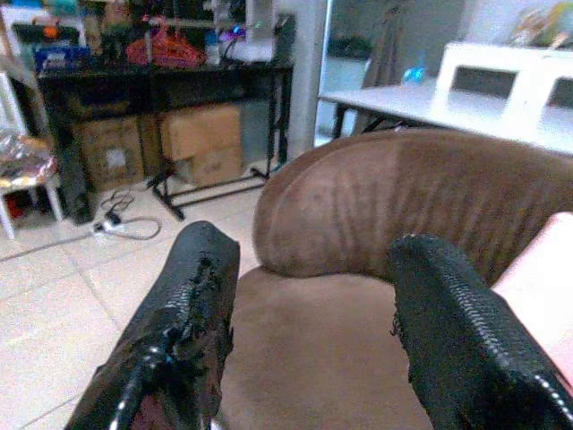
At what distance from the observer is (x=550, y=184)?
2.292ft

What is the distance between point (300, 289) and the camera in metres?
0.835

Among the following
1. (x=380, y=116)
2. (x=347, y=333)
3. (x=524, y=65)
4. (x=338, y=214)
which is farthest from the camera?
(x=524, y=65)

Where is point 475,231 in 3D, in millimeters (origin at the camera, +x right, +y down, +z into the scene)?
(393, 39, 755)

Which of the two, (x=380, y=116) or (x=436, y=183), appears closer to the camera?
(x=436, y=183)

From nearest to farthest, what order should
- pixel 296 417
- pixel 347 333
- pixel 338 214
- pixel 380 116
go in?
1. pixel 296 417
2. pixel 347 333
3. pixel 338 214
4. pixel 380 116

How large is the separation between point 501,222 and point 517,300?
0.806 ft

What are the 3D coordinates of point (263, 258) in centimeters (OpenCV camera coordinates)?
(-5.7, 11.0, 88.1)

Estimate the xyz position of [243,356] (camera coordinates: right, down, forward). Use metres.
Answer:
(-0.079, 0.263, 0.667)

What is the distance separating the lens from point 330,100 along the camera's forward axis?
1189mm

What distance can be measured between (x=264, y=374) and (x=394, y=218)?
45.1cm

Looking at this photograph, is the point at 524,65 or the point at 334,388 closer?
the point at 334,388

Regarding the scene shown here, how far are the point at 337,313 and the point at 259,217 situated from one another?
283 millimetres

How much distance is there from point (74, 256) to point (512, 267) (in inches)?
61.24

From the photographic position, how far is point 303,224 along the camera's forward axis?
84.3 centimetres

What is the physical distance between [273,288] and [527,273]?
49.5 cm

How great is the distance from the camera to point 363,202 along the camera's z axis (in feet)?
2.822

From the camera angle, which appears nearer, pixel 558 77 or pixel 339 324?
pixel 339 324

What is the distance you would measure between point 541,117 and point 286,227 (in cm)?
87.5

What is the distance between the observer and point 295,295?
81.2 centimetres

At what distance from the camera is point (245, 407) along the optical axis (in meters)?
0.596

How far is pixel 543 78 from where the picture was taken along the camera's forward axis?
4.264ft

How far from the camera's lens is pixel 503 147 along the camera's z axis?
78.5cm
